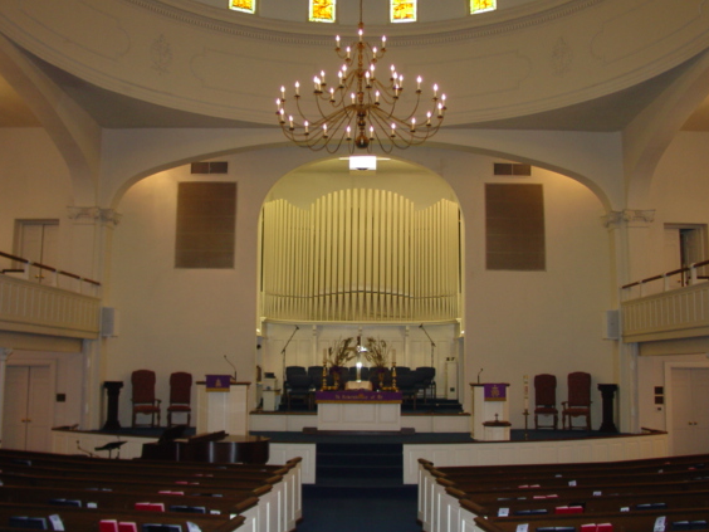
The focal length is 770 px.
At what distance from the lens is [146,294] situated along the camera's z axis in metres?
16.0

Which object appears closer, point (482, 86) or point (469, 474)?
point (469, 474)

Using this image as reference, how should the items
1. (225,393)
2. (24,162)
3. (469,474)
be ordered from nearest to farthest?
(469,474) → (225,393) → (24,162)

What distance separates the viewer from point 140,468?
761 cm

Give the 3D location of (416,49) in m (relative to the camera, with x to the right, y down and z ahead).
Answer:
(1.18, -4.10, 14.56)

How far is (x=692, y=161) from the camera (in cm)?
1581

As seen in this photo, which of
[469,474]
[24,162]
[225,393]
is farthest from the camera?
[24,162]

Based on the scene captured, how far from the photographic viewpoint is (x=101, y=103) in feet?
44.8

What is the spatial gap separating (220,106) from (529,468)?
8.90 m

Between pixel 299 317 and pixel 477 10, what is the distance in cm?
769

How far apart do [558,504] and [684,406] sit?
11.0 m

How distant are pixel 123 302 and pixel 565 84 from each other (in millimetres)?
9624

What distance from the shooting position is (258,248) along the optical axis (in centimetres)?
1625

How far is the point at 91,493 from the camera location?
5424mm

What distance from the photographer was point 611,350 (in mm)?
15484

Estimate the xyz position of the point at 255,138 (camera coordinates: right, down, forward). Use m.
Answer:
(-1.90, -2.44, 14.77)

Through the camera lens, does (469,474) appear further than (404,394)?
No

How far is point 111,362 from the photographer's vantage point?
15385mm

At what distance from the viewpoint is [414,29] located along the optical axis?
1444 centimetres

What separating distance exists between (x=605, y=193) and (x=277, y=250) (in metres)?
7.24

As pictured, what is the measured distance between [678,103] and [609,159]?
8.48 ft

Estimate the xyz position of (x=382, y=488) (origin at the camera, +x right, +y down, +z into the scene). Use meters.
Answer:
(0.42, 3.28, 11.39)
